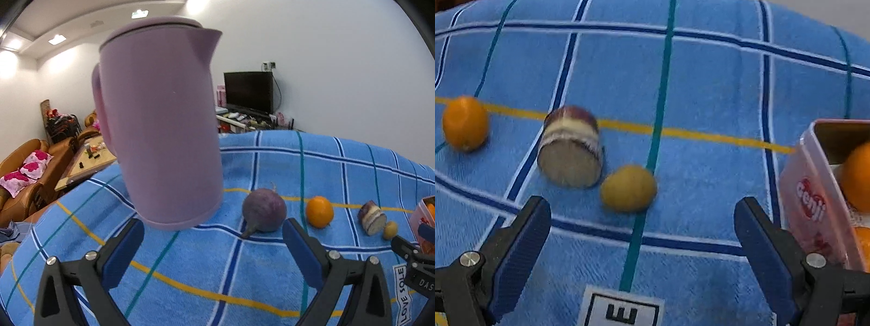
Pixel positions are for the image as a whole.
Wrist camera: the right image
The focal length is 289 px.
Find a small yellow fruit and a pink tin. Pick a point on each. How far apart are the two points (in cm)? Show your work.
Small yellow fruit: pixel (628, 187), depth ≈ 14.3 cm
Pink tin: pixel (809, 199), depth ≈ 12.7 cm
Gap in the image plane ≈ 9.3 cm
Depth gap = 14.3 - 12.7 = 1.6 cm
Straight-line distance = √(gap in the image plane² + depth gap²) = √(9.3² + 1.6²) = 9.4 cm
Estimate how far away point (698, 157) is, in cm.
18.3
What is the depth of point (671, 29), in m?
0.220
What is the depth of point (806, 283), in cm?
6.3
